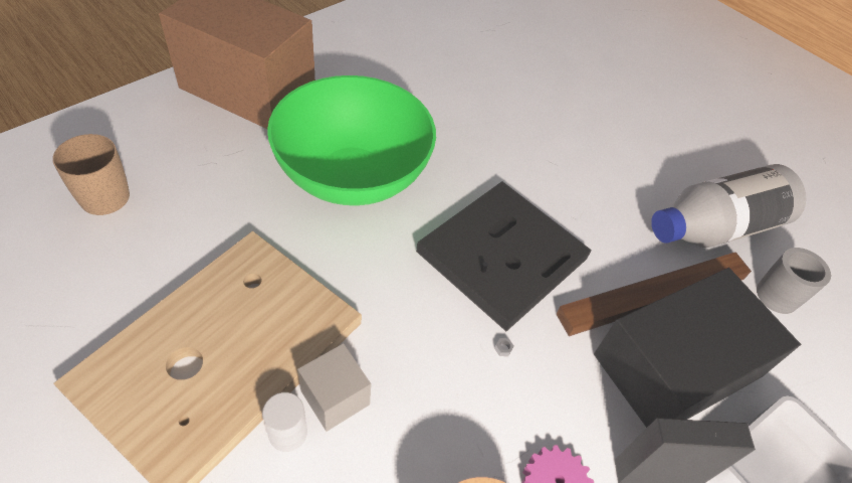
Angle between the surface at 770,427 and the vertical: 90°
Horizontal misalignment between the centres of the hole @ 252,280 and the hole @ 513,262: 0.22 m
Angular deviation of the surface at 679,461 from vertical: 0°
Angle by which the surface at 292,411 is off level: 0°
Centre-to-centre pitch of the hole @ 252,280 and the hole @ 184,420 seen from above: 0.12 m
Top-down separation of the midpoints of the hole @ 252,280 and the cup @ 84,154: 0.17 m
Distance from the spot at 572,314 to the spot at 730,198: 0.18 m
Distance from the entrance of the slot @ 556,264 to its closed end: 0.01 m
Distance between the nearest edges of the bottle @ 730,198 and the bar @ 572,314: 0.01 m
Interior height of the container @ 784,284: 0.04 m
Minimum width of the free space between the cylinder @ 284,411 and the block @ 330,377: 0.01 m
